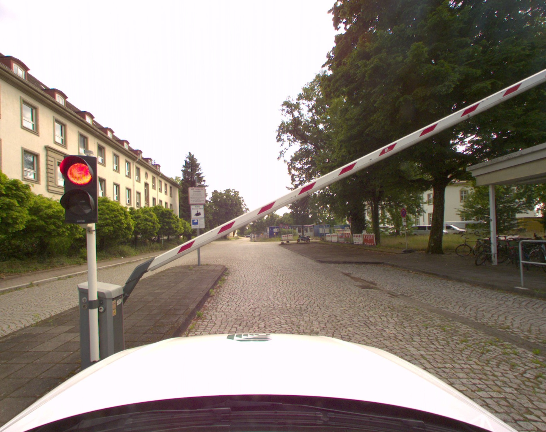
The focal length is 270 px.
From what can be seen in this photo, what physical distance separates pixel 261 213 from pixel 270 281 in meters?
6.29

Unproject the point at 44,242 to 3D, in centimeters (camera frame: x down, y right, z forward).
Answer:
(141, -1231, 1305)

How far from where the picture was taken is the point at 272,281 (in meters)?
8.99

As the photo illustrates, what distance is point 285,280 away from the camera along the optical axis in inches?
360

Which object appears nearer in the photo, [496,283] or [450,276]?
[496,283]

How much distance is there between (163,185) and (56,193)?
26.3 m

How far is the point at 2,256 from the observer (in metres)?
13.4

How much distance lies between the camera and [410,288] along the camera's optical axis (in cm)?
801

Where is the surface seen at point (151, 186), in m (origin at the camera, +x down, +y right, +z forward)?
(-4.55, -19.11, 40.24)

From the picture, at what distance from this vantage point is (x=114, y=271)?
481 inches

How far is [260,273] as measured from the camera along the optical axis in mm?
10785

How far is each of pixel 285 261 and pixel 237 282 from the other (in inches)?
296

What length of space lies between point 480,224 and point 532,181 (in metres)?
33.5

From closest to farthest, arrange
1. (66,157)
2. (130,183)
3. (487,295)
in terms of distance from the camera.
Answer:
(66,157)
(487,295)
(130,183)

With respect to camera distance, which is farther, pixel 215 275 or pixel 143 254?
pixel 143 254

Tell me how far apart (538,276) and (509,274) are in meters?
0.60

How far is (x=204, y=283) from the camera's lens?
743 cm

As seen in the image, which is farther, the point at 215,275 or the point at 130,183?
the point at 130,183

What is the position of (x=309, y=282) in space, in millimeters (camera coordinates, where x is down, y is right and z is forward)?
(2178, 1143, 8809)

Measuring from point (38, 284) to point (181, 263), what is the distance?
20.6 feet

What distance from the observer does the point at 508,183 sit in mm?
11254

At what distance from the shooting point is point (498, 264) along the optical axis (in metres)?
11.0

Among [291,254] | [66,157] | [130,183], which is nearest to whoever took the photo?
[66,157]
